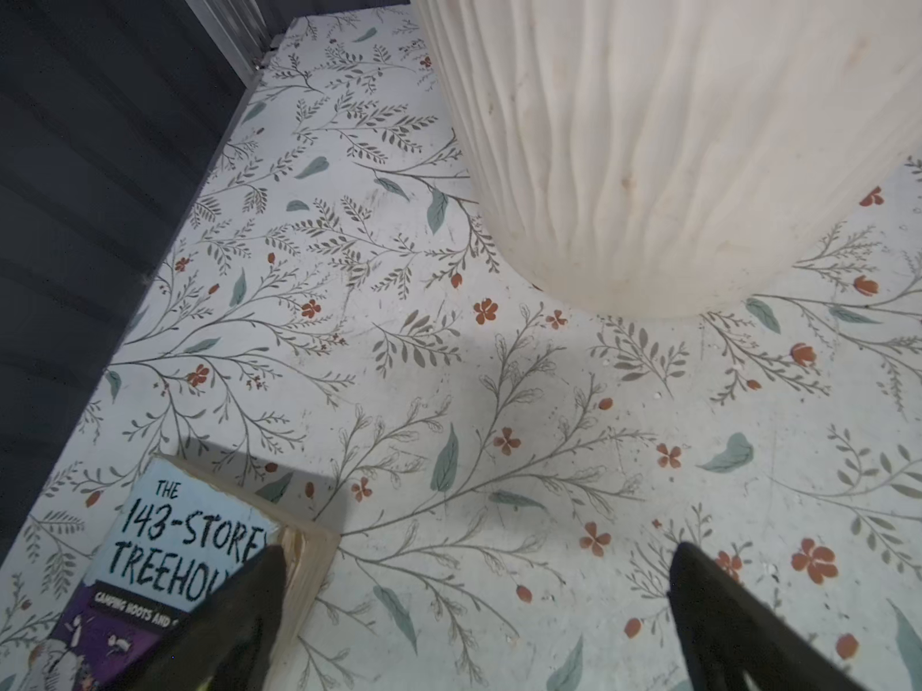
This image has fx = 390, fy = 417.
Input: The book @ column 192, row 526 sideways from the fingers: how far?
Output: 0.150 m left, roughly.
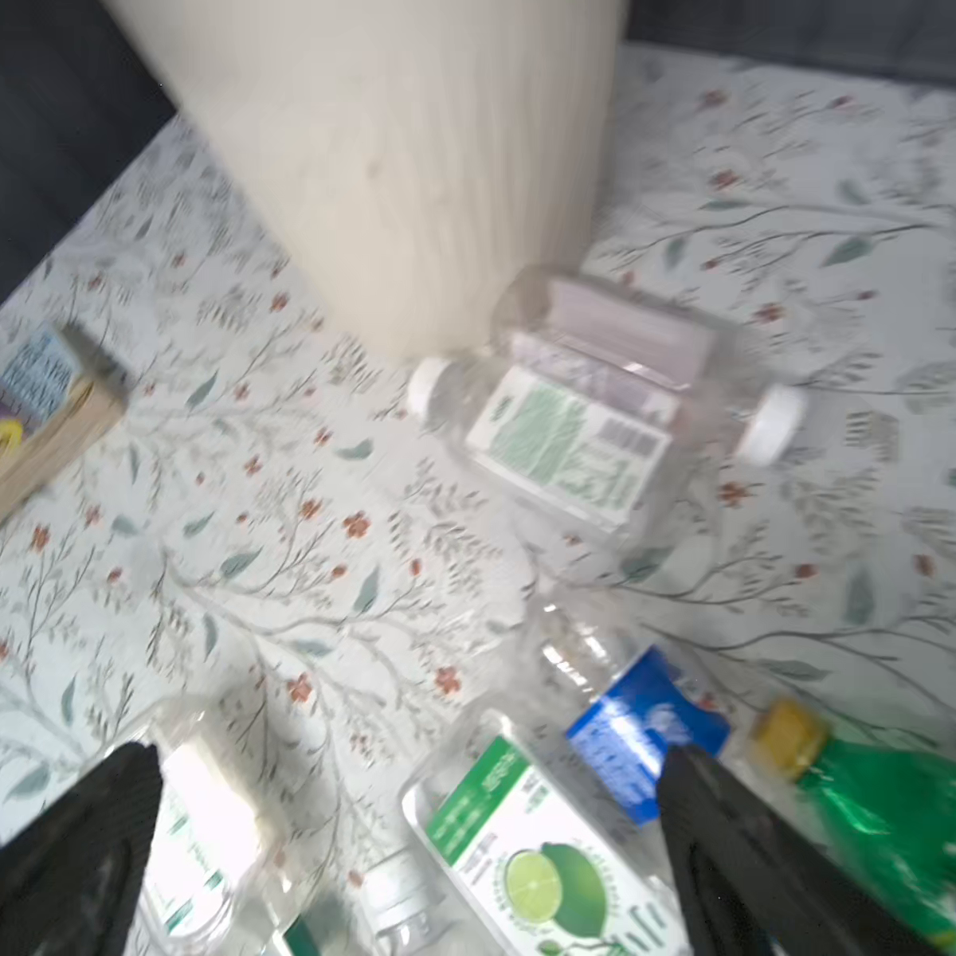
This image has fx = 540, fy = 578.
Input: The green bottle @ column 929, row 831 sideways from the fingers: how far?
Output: 0.192 m right, roughly.
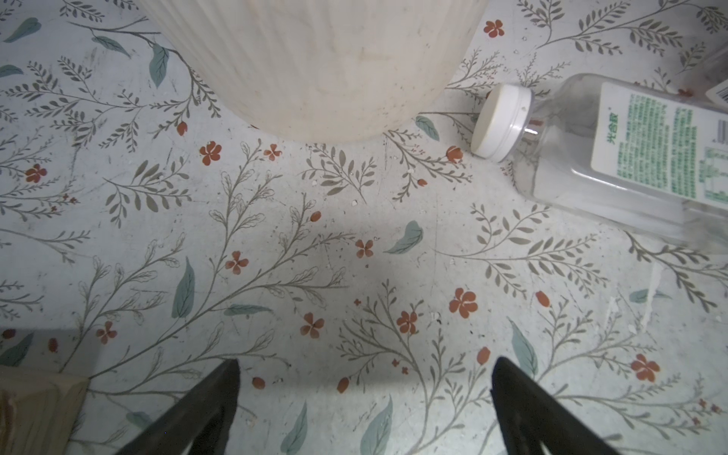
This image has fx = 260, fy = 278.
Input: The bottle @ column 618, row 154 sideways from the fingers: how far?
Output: 0.131 m right, roughly.
